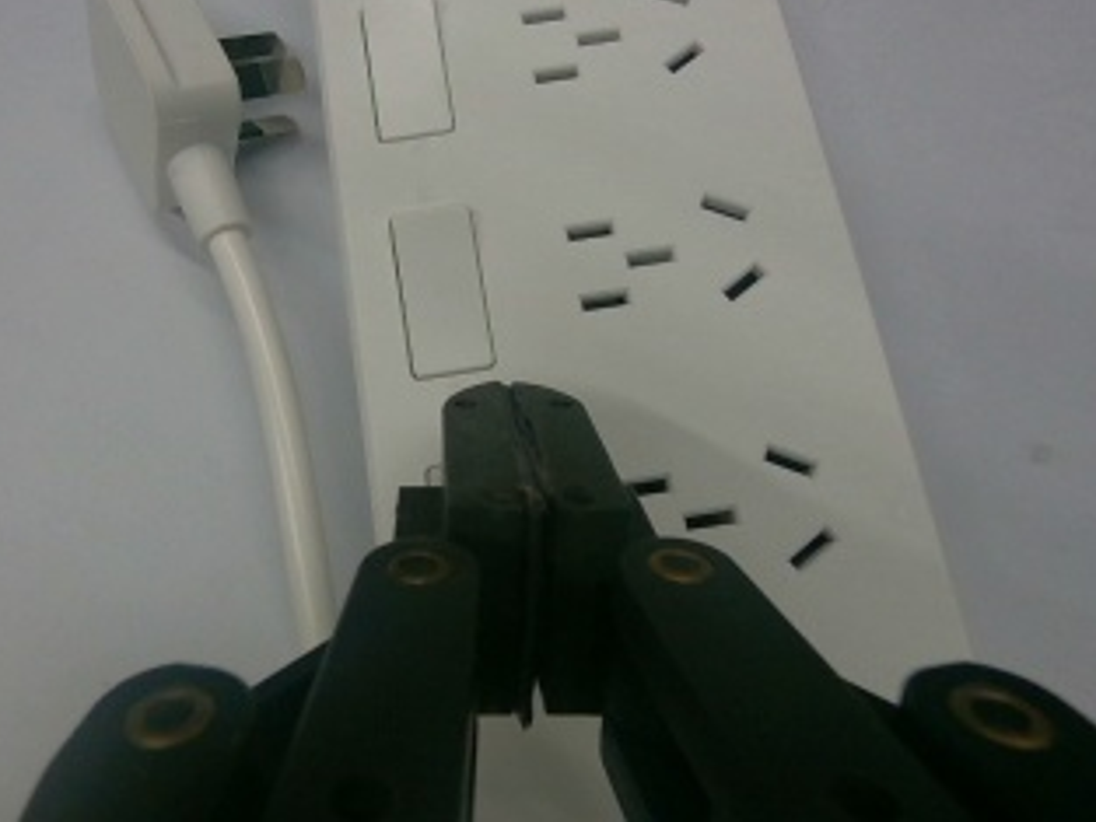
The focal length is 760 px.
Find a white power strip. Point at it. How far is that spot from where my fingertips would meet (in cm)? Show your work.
Where the fingertips would meet: at (499, 459), depth ≈ 11.2 cm
White power strip: at (597, 236), depth ≈ 12.8 cm
Ahead = object depth - fingertip depth = 12.8 - 11.2 = 1.6 cm
Right of the fingertips ≈ 1.8 cm
Down from the fingertips ≈ -3.7 cm
Distance = √(ahead² + right² + down²) = √(1.6² + 1.8² + (-3.7)²) = 4.4 cm
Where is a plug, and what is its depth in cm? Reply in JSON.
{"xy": [176, 75], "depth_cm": 12.9}
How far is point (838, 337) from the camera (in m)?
0.12
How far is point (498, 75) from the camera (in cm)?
13.6
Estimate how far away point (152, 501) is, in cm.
14.6
